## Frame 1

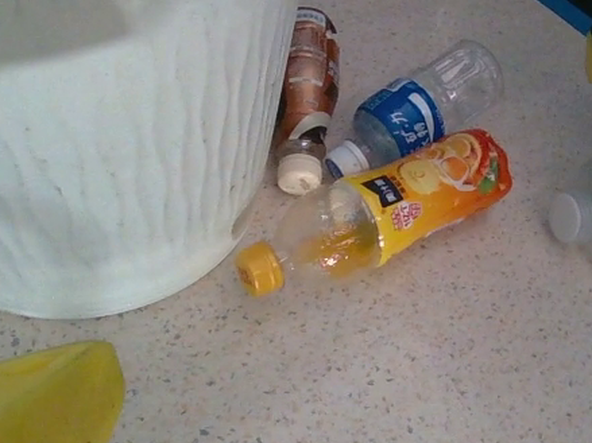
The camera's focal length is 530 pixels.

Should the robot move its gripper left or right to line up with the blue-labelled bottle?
right
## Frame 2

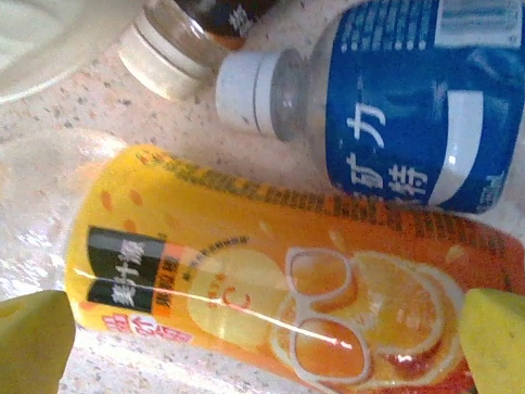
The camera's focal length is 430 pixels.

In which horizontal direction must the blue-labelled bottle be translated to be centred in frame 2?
left
